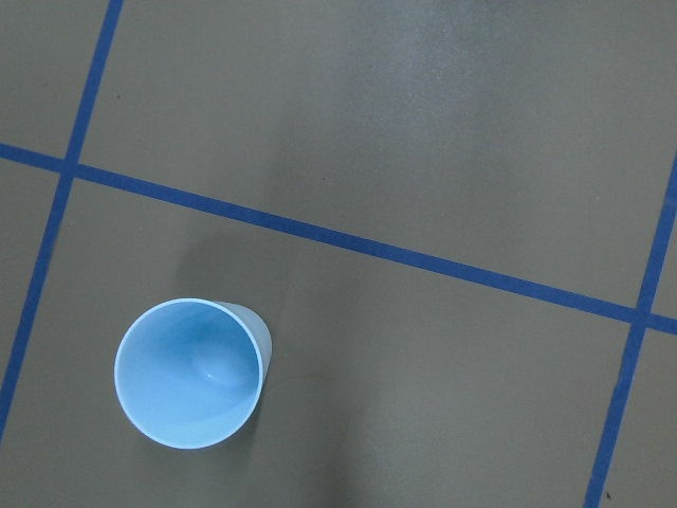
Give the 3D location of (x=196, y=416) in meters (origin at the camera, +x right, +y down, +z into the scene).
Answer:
(-0.083, 0.095, 0.284)

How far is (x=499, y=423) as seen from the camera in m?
0.32

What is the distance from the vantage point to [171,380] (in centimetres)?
30.0

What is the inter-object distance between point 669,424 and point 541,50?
0.26m

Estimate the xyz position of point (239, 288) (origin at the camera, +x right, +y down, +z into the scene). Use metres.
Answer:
(-0.067, 0.025, 0.331)

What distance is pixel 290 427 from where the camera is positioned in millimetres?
328

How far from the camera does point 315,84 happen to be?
330mm

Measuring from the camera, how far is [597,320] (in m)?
0.32

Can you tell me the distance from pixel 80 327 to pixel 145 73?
7.10 inches

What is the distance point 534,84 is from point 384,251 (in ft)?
0.49

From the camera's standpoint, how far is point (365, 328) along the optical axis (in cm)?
32.7

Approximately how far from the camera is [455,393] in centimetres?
32.3

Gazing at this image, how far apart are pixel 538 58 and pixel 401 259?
0.16 m

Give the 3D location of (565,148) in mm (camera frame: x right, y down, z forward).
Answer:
(150, -69, 323)

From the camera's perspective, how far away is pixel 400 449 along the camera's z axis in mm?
324

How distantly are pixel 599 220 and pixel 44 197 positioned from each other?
376 millimetres

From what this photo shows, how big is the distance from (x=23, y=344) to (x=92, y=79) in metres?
0.19

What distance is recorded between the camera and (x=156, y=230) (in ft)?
1.09
